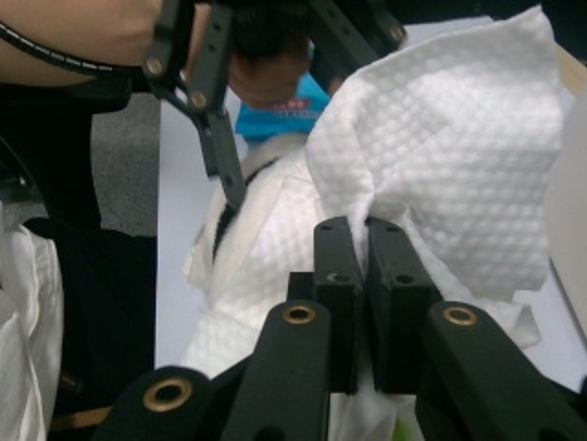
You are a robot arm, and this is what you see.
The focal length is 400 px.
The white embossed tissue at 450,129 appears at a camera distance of 10.3 centimeters.
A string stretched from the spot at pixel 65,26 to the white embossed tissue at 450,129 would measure 36.1 centimeters.
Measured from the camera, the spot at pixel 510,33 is 9.2 centimeters away.
